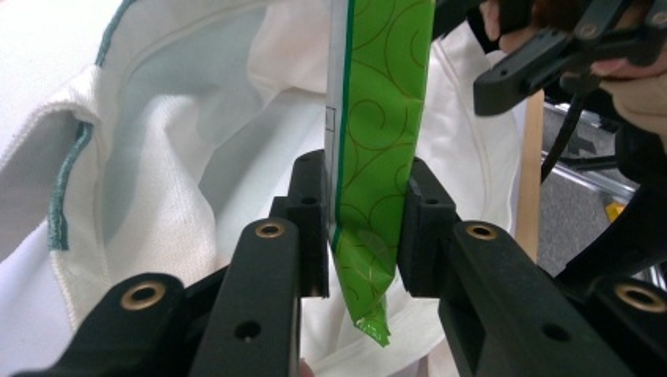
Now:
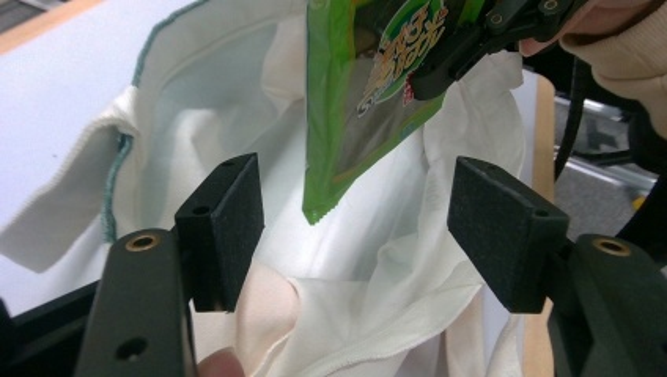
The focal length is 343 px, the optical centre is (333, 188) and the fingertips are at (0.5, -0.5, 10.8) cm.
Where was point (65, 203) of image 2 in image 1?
[9, 197]
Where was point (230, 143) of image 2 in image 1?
[210, 134]
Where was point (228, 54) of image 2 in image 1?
[212, 36]
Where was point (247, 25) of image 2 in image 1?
[234, 6]
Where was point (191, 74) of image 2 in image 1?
[167, 56]
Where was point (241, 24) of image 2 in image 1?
[227, 4]
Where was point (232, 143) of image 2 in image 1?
[212, 134]
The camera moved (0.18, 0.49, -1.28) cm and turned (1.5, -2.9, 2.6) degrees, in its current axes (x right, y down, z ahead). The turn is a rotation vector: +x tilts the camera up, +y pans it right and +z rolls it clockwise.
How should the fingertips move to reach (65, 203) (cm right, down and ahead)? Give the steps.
In image 1: (9, 197)
Lens distortion: small
Without the rotation = (9, 197) rotated by (-1.5, 2.9, -2.6) degrees = (41, 219)
Disparity in x = 41 - 65 = -24 px
Pixels from centre = 41 - 333 = -292 px
Depth = (focal length * move right - pixels from centre * move ahead) / disparity = (343 * 0.18 - (-292) * (-1.28)) / (-24) = (61.74 - 373.76) / (-24) = -312.02 / (-24) = 13.0 cm
Right of the camera = (x - centre x) * depth / focal length = (65 - 333) * 13.0 / 343 = -10.2 cm
Down from the camera = (y - centre y) * depth / focal length = (203 - 188) * 13.0 / 343 = 0.6 cm
From the fingertips = (right, down, depth) - fingertips = (-10.2, 0.6, 13.0) - (0.5, -0.5, 10.8) = (-10.7, 1.1, 2.2) cm
Between the fingers? no
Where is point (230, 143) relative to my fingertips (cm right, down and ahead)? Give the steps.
In image 1: (210, 134)
Lens distortion: small
Without the rotation = (210, 134) rotated by (-1.5, 2.9, -2.6) degrees = (228, 149)
Disparity in y = 149 - 143 = 6 px, too small to triangulate
Estimated depth ≈ 24.1 cm
Right of the camera = (x - centre x) * depth / focal length = (230 - 333) * 24.1 / 343 = -7.2 cm
Down from the camera = (y - centre y) * depth / focal length = (143 - 188) * 24.1 / 343 = -3.2 cm
From the fingertips = (right, down, depth) - fingertips = (-7.2, -3.2, 24.1) - (0.5, -0.5, 10.8) = (-7.7, -2.7, 13.3) cm
Between the fingers? no
